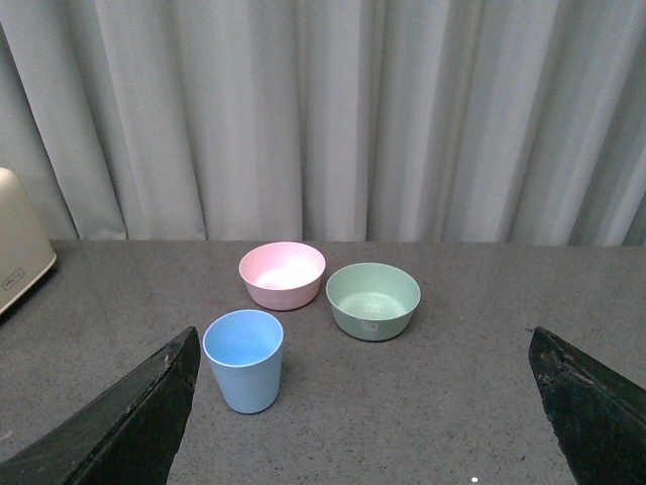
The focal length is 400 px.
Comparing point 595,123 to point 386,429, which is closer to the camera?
point 386,429

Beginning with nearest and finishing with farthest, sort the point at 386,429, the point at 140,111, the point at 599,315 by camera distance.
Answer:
the point at 386,429, the point at 599,315, the point at 140,111

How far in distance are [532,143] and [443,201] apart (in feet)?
0.55

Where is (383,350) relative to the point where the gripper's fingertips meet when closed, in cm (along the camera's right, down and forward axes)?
(6.3, 10.1, 38.3)

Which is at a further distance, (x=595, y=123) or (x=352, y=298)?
(x=595, y=123)

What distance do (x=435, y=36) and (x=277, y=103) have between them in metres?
0.24

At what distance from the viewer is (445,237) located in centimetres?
77.2

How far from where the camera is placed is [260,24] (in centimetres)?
53.2

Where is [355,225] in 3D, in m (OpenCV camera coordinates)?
(0.056, -0.038, 0.707)

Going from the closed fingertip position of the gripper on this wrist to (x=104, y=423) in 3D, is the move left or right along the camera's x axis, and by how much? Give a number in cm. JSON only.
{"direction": "left", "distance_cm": 4.5}

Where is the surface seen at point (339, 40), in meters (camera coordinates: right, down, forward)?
(0.022, -0.287, 0.556)

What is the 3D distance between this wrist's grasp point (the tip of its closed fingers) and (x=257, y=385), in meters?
0.30

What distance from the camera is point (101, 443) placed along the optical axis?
63 millimetres

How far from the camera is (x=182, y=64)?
578 mm

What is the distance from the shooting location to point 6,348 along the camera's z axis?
1.602 ft

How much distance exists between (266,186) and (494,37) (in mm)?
407

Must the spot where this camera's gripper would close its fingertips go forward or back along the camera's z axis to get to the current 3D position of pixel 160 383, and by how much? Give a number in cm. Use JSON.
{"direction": "back", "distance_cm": 2.2}

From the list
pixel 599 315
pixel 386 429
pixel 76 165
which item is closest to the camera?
pixel 386 429

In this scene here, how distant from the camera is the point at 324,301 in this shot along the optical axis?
565mm

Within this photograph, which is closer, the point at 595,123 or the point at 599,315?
the point at 599,315

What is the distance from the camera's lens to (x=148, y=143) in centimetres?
60.9

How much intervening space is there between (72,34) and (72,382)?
47.0 centimetres

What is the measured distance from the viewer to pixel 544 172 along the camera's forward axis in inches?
27.12

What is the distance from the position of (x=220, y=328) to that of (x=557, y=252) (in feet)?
1.91

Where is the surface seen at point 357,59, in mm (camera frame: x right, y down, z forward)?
(48, -263, 560)

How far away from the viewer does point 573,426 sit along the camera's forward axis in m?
0.08

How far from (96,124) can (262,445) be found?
546 millimetres
